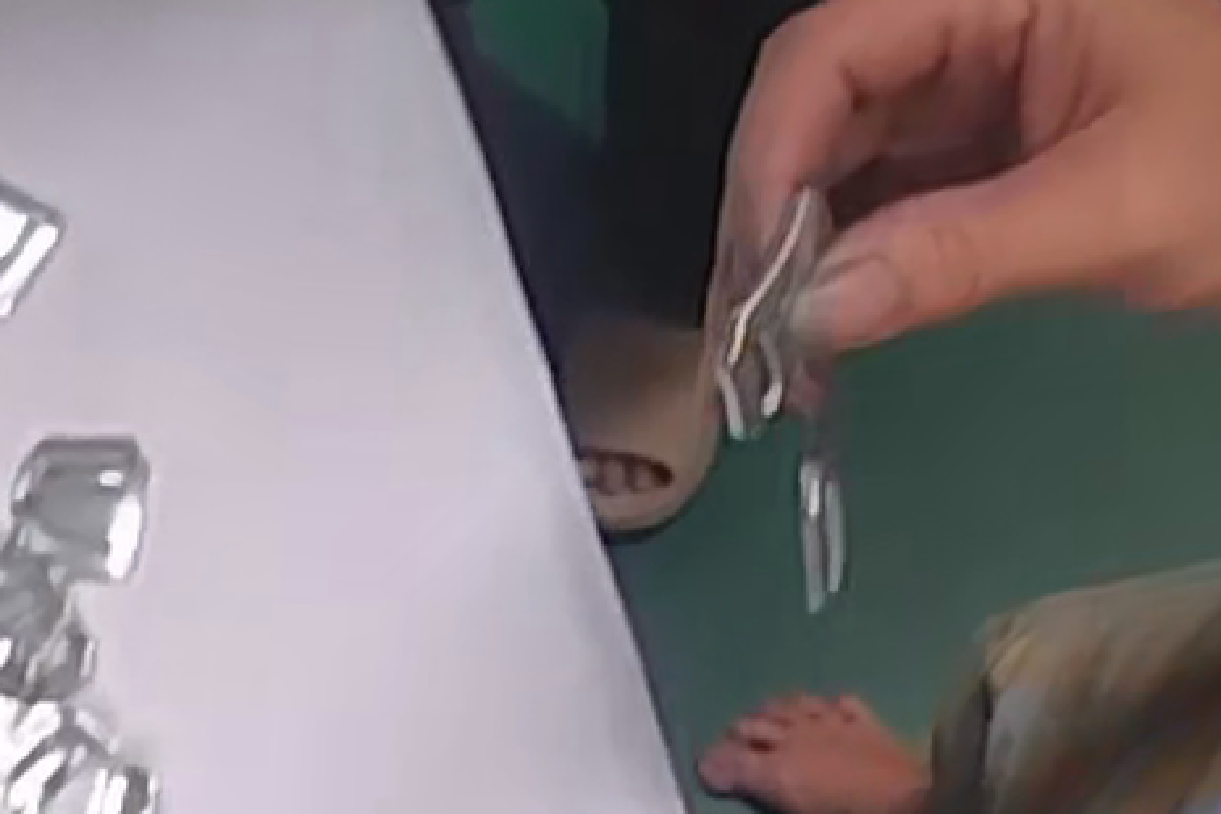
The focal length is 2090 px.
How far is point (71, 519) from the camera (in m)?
0.488
